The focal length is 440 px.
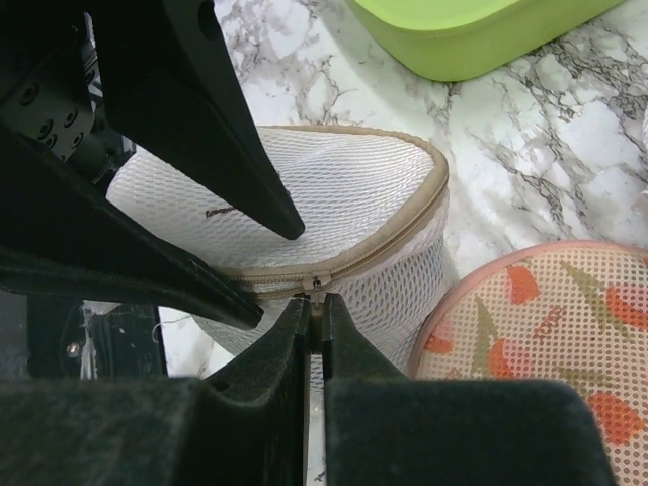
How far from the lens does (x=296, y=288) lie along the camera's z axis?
0.139m

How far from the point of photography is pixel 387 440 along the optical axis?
0.101ft

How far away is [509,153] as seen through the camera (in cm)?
32.0

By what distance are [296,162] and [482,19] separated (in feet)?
0.624

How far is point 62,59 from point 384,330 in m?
0.148

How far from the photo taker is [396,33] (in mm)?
316

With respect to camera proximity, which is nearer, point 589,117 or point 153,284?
point 153,284

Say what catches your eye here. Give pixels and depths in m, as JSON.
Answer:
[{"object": "floral pouch", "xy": [594, 345], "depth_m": 0.212}]

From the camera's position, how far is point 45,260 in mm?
86

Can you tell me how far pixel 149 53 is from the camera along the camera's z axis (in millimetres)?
106

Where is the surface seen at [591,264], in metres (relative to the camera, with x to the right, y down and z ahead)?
(0.144, 0.012, 0.229)

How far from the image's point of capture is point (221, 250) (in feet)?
0.488

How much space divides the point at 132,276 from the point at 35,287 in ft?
0.148

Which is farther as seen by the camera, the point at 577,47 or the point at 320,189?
the point at 577,47

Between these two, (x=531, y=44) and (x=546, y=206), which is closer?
(x=546, y=206)

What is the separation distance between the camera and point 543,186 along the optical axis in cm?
30.2

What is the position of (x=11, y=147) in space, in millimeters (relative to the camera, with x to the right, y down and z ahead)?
(-51, -16, 73)

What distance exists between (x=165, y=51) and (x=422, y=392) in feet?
0.329
